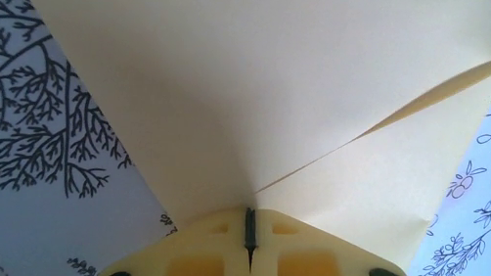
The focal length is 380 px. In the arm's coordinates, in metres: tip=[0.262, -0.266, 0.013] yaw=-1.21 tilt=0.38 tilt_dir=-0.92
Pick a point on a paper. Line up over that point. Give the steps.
Paper: pixel (248, 0)
Going straight down, the gripper lands at: (247, 225)
Error right in the image ≈ 0.001 m
Error up in the image ≈ 0.055 m
Image right, in the arm's axes = (cos(yaw), sin(yaw)) = (cos(-1.21), sin(-1.21)) = (0.353, -0.936)
Image up, in the arm's axes = (-sin(yaw), cos(yaw)) = (0.936, 0.353)
Move = error right * image right + error up * image up = 0.001 * (0.353, -0.936) + 0.055 * (0.936, 0.353) = (0.052, 0.018) m
New position = tip + move = (0.262, -0.266) + (0.052, 0.018) = (0.314, -0.248) m
Length of the move = sqrt(0.052^2 + 0.018^2) = 0.055 m
Already lined up (within 0.02 m)? 0.055 >= 0.02, so no
